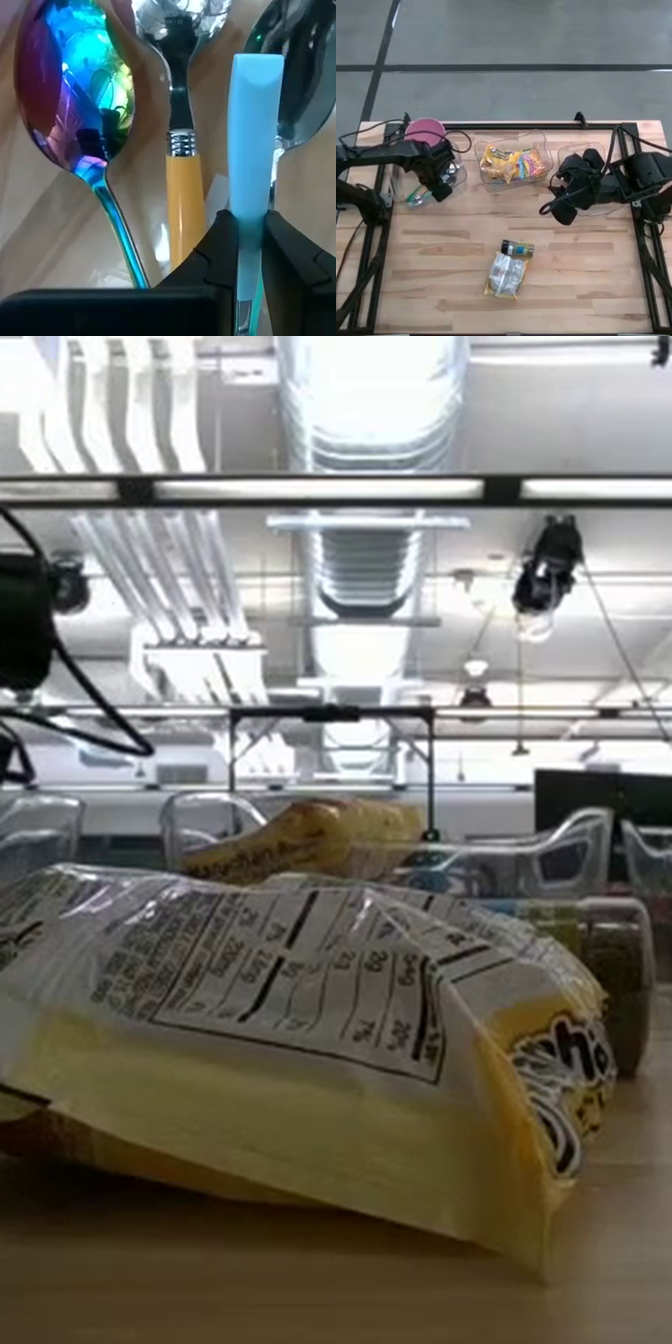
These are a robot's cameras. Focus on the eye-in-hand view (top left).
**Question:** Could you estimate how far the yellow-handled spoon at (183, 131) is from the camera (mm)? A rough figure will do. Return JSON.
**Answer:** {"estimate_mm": 109}

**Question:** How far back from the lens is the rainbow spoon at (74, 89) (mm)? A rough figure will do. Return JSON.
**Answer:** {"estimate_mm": 109}

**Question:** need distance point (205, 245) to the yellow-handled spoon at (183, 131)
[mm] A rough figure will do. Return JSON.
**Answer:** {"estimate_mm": 47}

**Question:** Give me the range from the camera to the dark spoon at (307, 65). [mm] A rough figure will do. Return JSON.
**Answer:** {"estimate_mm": 97}

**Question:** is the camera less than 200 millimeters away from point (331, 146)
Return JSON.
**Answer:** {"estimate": true}

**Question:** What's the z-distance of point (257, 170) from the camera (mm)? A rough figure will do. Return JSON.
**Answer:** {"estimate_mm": 87}

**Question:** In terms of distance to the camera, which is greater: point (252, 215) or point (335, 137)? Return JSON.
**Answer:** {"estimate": "point (335, 137)"}

